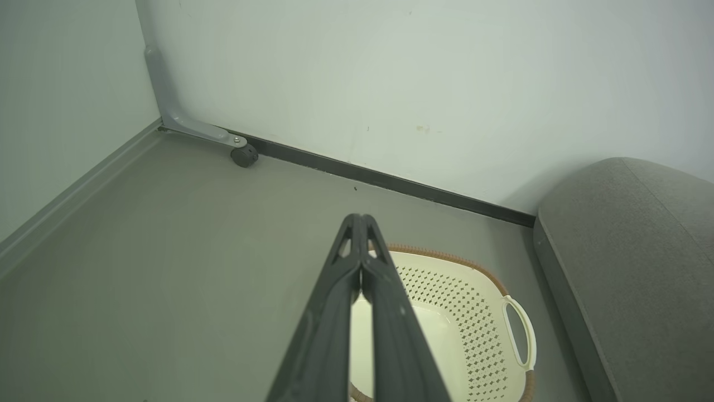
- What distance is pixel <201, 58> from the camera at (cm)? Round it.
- 57 cm
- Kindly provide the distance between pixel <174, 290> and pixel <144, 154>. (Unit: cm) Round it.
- 38 cm
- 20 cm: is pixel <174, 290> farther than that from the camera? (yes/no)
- Yes
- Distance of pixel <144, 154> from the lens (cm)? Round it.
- 64 cm
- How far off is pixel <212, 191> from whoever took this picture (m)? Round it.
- 0.62 m
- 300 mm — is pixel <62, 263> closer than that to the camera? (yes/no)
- No
